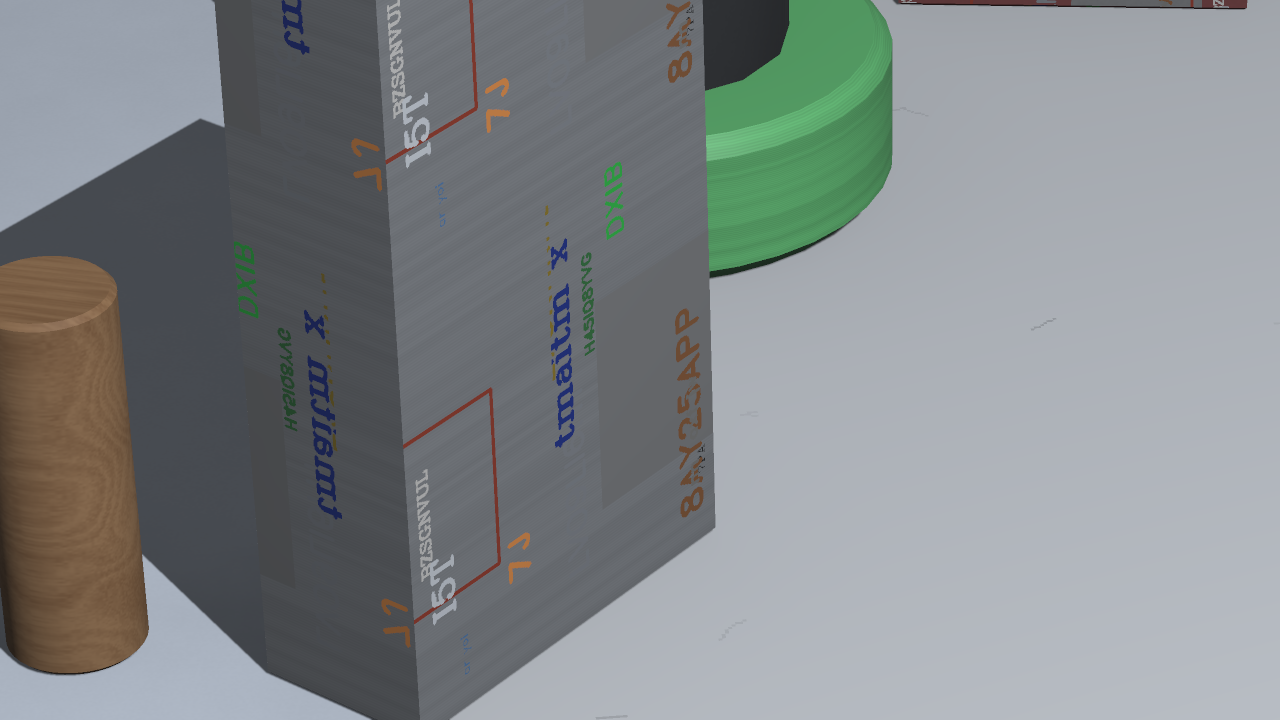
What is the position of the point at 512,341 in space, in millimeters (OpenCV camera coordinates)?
(-24, -3, 928)

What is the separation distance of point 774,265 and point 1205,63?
0.14m

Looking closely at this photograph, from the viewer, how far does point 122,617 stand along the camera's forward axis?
0.96 metres

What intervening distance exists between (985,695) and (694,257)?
101 mm

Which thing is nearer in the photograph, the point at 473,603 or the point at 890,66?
the point at 473,603

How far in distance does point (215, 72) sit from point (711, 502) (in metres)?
0.23

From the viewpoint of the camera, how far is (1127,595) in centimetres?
98.1

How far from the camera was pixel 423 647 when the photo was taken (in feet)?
3.07

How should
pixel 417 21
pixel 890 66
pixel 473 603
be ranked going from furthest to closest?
pixel 890 66 > pixel 473 603 > pixel 417 21

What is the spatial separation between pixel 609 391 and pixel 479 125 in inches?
3.13

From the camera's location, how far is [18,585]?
95.9cm

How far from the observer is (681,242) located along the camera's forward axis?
0.96 metres

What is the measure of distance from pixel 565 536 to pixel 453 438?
4.8 cm

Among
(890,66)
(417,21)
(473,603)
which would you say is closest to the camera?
(417,21)

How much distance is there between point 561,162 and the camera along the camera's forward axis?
92.4 centimetres

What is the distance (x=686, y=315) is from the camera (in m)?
0.97

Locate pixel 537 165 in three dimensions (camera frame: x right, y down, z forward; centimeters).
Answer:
(-1.9, -3.5, 91.8)

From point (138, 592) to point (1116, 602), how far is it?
0.19 metres

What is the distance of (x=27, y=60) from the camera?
119.0cm

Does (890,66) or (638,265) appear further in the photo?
(890,66)

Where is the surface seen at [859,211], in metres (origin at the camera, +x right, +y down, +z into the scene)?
(0.048, -0.033, 1.106)

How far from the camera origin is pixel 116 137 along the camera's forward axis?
1.16m
